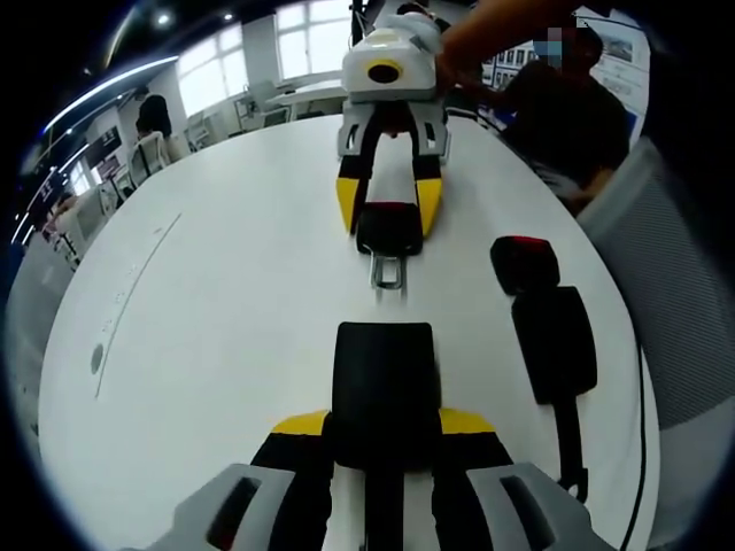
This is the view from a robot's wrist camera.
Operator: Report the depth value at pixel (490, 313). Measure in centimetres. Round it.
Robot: 16 cm.
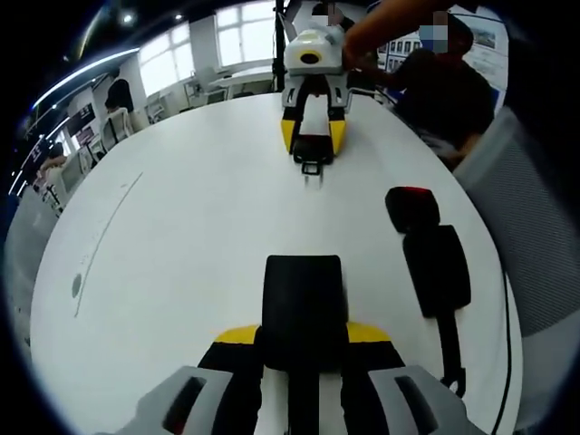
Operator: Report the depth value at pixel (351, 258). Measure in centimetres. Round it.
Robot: 16 cm.
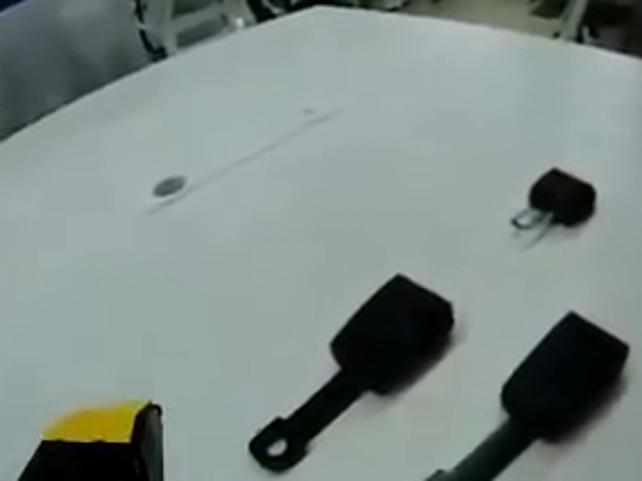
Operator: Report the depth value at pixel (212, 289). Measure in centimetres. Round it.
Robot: 39 cm.
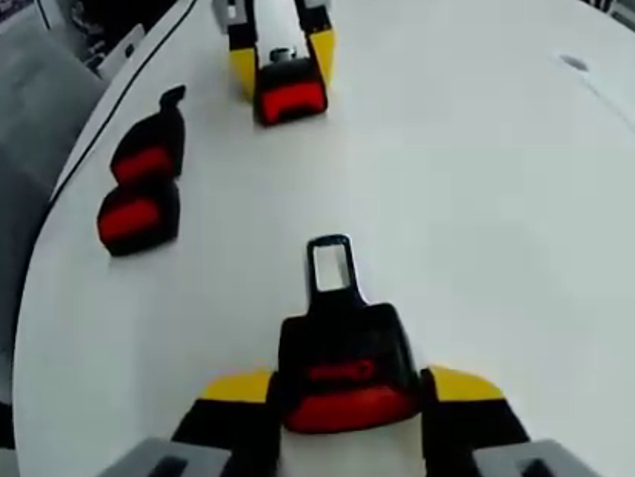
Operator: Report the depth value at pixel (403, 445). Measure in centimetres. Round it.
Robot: 11 cm.
